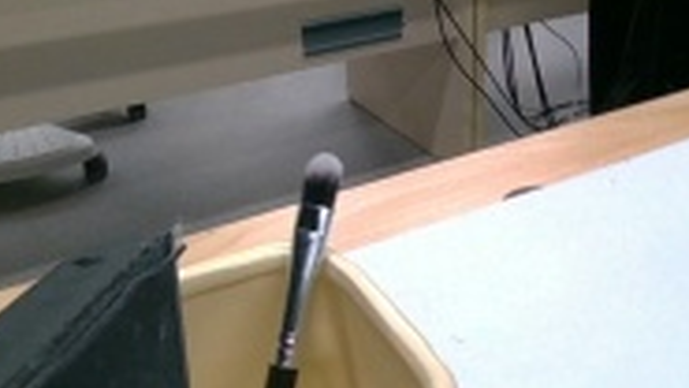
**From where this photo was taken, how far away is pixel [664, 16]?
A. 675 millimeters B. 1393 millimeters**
B. 1393 millimeters

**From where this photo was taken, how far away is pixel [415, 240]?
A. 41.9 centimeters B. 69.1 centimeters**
A. 41.9 centimeters

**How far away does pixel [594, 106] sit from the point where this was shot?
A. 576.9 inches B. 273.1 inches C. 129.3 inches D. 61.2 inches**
D. 61.2 inches

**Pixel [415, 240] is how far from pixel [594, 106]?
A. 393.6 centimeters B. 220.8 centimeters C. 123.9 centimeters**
C. 123.9 centimeters

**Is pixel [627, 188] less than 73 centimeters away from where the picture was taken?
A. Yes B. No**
A. Yes

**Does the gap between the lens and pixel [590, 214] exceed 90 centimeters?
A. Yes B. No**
B. No

